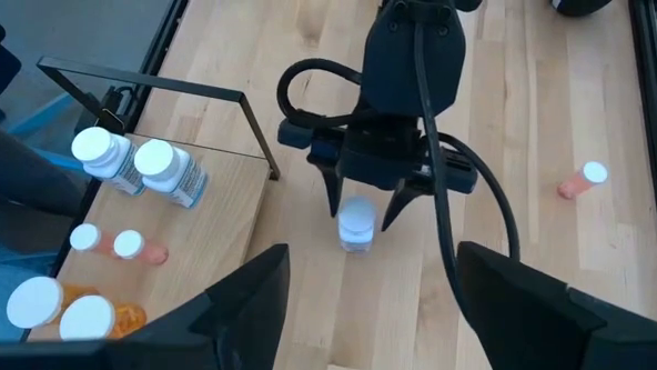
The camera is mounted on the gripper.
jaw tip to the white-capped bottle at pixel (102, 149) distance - 362mm
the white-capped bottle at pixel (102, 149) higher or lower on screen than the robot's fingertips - Higher
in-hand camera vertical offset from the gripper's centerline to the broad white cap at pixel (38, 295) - 145mm down
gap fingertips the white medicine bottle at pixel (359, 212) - 269mm
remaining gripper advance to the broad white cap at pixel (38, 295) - 181mm
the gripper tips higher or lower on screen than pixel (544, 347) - Higher
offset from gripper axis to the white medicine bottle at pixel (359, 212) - 6mm right, then 91mm down
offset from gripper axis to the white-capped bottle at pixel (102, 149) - 253mm left, then 25mm down
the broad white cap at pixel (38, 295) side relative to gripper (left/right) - Left
